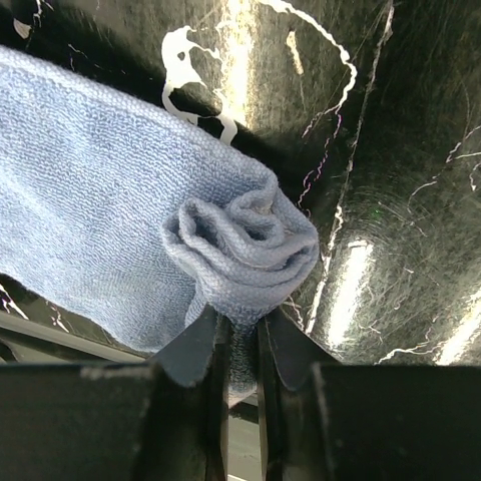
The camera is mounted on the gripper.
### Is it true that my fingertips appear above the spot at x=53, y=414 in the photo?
Yes.

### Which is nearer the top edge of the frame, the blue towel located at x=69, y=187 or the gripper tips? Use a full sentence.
The blue towel located at x=69, y=187 is closer to the top edge than the gripper tips.

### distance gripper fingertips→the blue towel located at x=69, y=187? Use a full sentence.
The separation between the fingertips and the blue towel located at x=69, y=187 measures 7.6cm.

